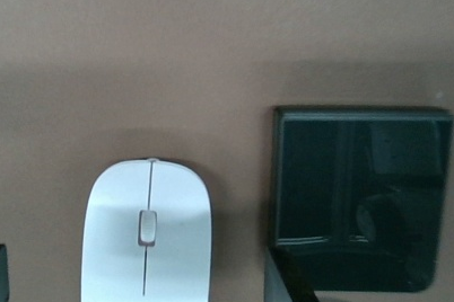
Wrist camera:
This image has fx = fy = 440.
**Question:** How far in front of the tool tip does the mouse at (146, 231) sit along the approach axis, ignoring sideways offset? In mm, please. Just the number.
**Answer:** 24

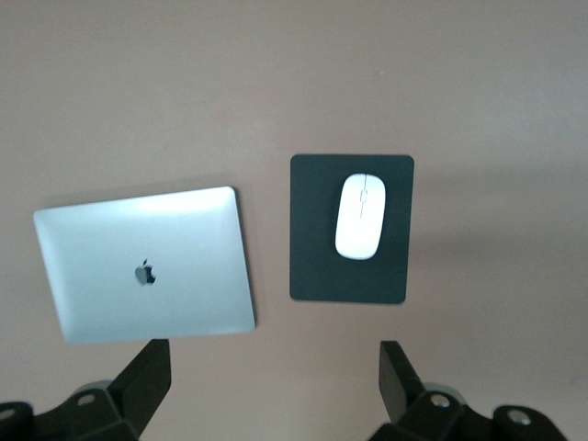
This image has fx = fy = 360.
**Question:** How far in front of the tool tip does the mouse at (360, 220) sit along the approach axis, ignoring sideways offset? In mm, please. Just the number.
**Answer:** 306

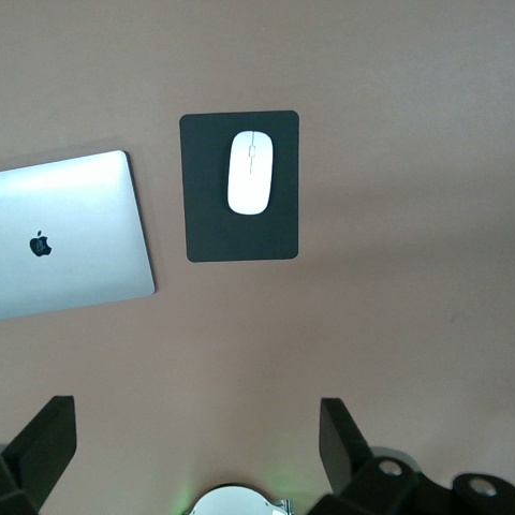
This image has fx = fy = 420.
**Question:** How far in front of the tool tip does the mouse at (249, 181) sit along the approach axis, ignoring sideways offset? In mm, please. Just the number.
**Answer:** 418

